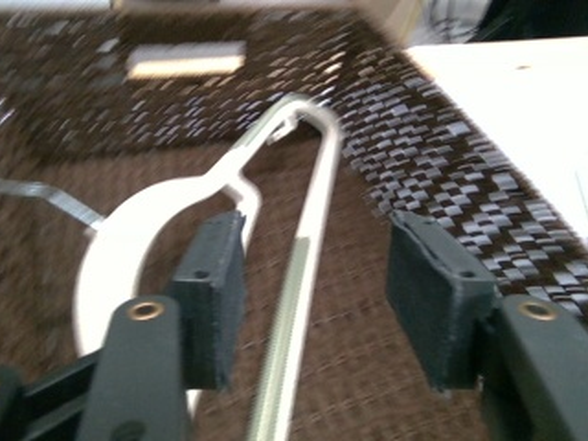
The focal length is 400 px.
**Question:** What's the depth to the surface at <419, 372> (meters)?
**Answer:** Somewhere near 0.261 m.

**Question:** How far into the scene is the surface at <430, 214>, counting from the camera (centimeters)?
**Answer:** Somewhere near 28.0 cm.

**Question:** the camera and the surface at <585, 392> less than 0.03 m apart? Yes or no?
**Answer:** No

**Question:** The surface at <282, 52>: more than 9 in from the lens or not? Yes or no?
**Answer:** Yes

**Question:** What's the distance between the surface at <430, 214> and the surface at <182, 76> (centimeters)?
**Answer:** 20.5 cm

